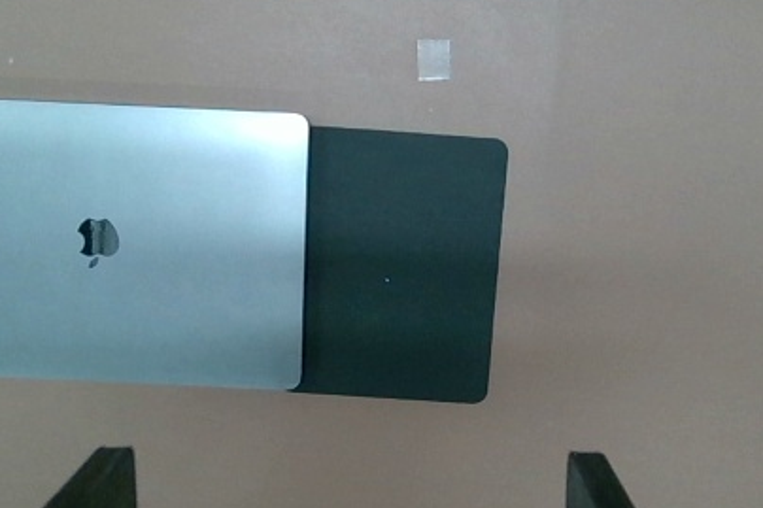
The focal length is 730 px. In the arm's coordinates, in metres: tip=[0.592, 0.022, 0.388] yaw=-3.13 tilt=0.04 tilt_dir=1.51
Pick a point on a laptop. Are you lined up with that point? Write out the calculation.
Laptop: pixel (87, 240)
Spot straight below the gripper: (387, 207)
Gap right in the picture ≈ -0.222 m
Gap up in the picture ≈ -0.017 m
Picture right, in the arm's axes = (cos(yaw), sin(yaw)) = (cos(-3.13), sin(-3.13)) = (-1.000, -0.012)
Picture up, in the arm's axes = (-sin(yaw), cos(yaw)) = (0.012, -1.000)
Move = gap right × picture right + gap up × picture up = -0.222 × (-1.000, -0.012) + (-0.017) × (0.012, -1.000) = (0.222, 0.020) m
New position = tip + move = (0.592, 0.022) + (0.222, 0.020) = (0.814, 0.042) m
Length of the move = √(0.222² + 0.020²) = 0.223 m
Lined up (within 0.02 m)? 0.223 ≥ 0.02, so no
